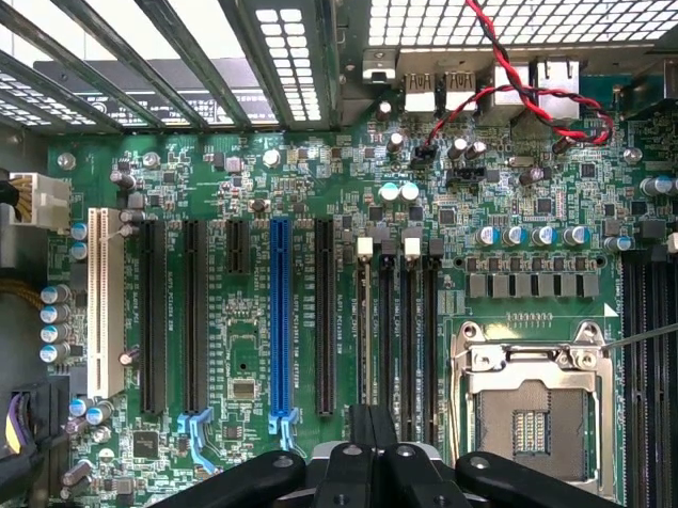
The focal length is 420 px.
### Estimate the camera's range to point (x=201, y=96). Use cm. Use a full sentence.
Along the camera's viewing axis, point (x=201, y=96) is 20.5 centimeters out.

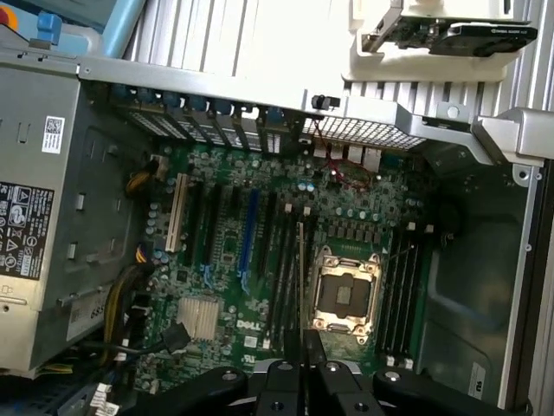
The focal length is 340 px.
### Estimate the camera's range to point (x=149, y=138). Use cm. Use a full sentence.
Along the camera's viewing axis, point (x=149, y=138) is 37.1 centimeters out.

